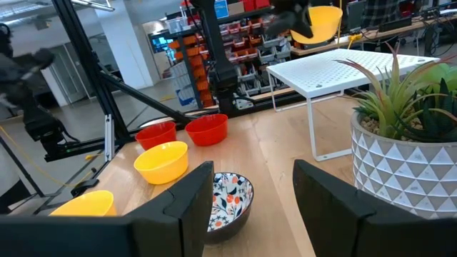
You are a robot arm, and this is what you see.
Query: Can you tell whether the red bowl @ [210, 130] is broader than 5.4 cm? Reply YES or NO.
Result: YES
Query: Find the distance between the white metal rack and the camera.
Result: 45.1 cm
